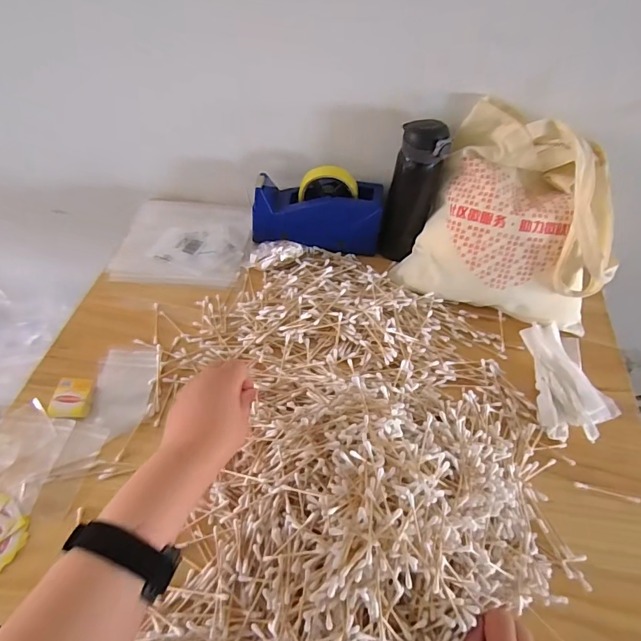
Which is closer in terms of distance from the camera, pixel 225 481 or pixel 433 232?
pixel 225 481

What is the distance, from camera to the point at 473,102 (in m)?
0.55

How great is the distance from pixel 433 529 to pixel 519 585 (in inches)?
4.54

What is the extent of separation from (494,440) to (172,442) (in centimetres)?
36.4

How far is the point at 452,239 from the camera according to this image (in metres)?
0.59

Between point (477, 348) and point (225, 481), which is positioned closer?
point (225, 481)

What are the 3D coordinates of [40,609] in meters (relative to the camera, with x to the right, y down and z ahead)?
(-0.164, 0.170, 0.250)

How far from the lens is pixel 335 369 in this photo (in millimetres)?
547

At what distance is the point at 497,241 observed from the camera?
22.08 inches

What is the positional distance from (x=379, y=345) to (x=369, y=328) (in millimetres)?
30

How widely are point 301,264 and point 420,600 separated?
44.3 cm

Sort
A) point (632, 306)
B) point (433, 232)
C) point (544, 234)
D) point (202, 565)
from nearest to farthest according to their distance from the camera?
point (202, 565)
point (544, 234)
point (433, 232)
point (632, 306)

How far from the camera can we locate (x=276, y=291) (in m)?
0.62

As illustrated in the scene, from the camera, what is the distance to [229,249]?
2.205 feet

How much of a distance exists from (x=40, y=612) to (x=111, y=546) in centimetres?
6.0

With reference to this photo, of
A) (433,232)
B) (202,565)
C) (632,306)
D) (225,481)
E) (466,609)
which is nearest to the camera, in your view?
(466,609)

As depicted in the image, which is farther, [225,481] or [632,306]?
[632,306]

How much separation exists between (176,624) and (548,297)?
0.57 metres

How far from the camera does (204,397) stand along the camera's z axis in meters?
0.37

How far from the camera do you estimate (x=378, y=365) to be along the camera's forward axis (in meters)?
0.56

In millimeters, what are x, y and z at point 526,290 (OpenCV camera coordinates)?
(283, -41, 583)

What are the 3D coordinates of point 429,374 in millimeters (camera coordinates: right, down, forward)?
(144, 71, 562)

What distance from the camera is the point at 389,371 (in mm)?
562
